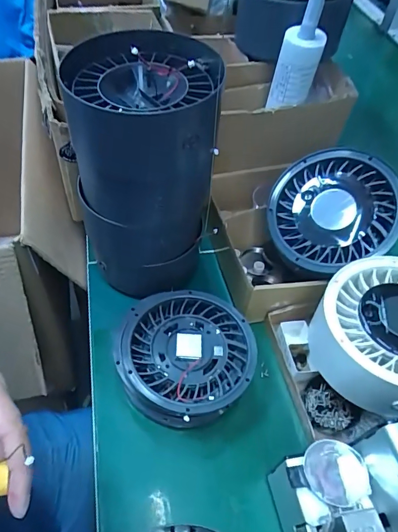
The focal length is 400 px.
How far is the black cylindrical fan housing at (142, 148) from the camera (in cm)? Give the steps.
Edges: (142, 30), (142, 298)
Real size: about 29.7 cm
Size in the image = 298 - 30 = 268 px
Depth = focal length * real size / size in the image = 400 * 29.7 / 268 = 44.3 cm
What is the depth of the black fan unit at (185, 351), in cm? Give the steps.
Edges: (114, 359), (257, 359)
Real size: about 15.7 cm
Size in the image = 257 - 114 = 143 px
Depth = focal length * real size / size in the image = 400 * 15.7 / 143 = 43.9 cm
